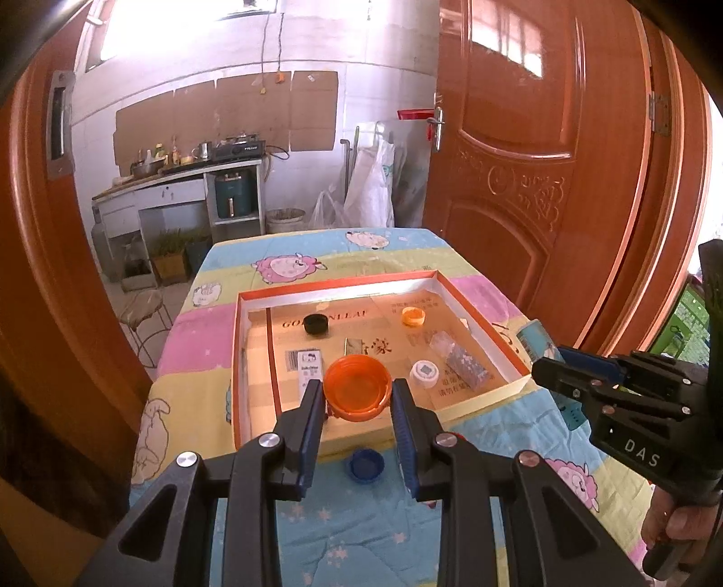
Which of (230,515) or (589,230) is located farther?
(589,230)

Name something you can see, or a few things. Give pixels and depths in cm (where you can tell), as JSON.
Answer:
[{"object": "black cap", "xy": [314, 323], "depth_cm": 33.0}, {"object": "shallow orange-rimmed box", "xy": [479, 312]}, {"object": "clear packet", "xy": [459, 361]}, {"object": "small orange cap", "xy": [412, 314], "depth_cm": 36.2}, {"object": "stool", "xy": [145, 312], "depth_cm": 94.0}, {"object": "white cap", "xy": [425, 372], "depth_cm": 27.9}]

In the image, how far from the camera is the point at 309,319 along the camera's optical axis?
33.7 cm

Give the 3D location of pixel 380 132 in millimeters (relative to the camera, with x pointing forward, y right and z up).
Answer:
(1805, 164, 1420)

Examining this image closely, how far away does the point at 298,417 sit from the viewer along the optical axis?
0.09 m

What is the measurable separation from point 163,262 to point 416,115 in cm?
184.7

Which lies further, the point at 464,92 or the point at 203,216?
the point at 203,216

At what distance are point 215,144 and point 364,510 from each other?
2214mm

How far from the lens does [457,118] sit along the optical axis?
755mm

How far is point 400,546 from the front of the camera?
0.504ft

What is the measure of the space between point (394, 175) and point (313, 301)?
1533 mm

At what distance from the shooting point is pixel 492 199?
0.72m

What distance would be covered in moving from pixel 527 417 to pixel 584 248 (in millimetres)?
463

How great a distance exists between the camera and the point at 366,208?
1440 mm

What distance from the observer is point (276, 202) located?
1889mm

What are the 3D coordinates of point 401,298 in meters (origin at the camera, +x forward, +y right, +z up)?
(0.406, 0.062, 0.025)

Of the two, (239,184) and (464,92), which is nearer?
(464,92)

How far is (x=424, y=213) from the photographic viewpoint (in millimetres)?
1125
